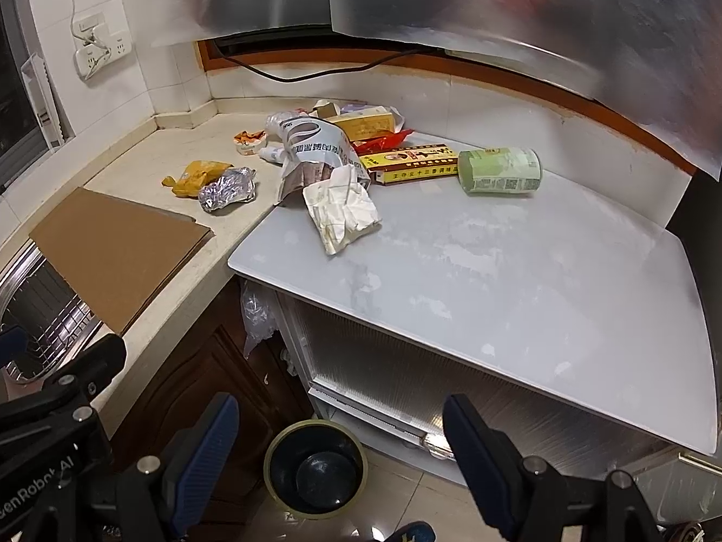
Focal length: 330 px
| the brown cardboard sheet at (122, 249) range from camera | 36.0 centimeters |
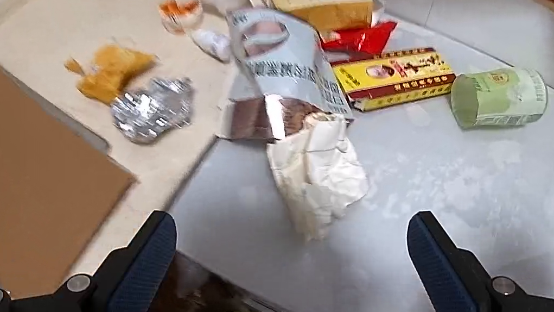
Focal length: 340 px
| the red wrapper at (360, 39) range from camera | 33.9 centimeters |
